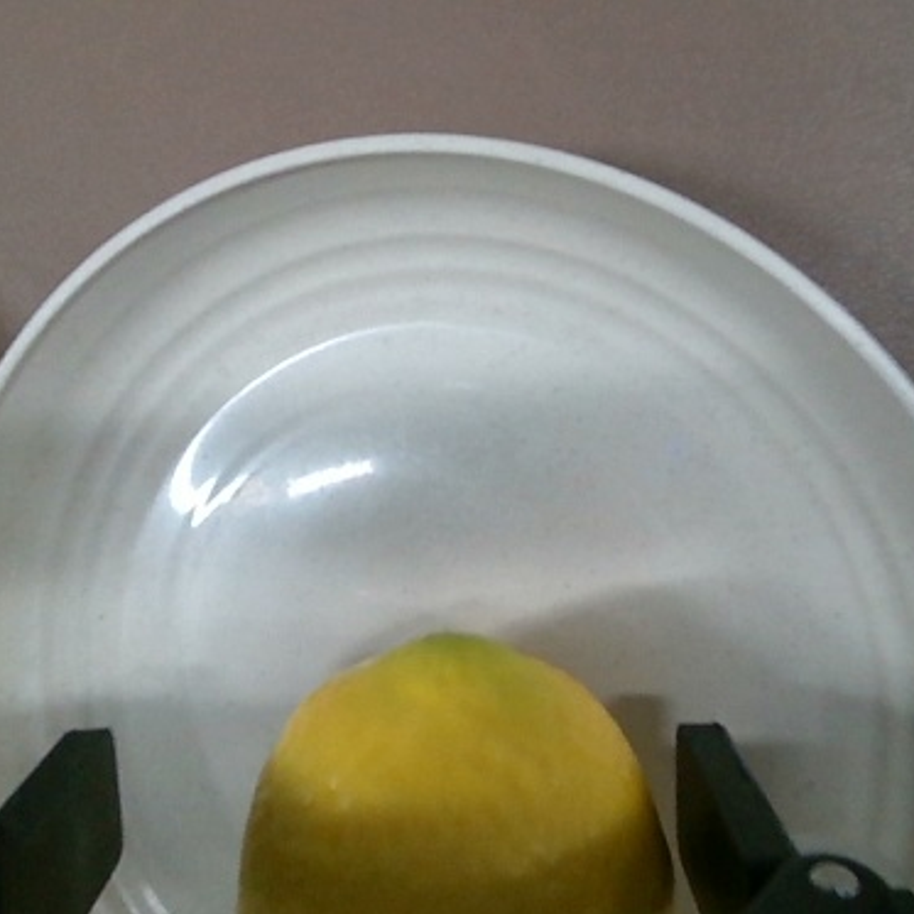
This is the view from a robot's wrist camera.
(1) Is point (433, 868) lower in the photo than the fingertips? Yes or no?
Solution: Yes.
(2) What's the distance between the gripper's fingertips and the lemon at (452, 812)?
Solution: 4.0 centimetres, roughly.
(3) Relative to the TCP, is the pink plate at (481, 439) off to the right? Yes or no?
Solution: Yes
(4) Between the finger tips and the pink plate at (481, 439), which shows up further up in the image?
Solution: In the image, the pink plate at (481, 439) appears further up.
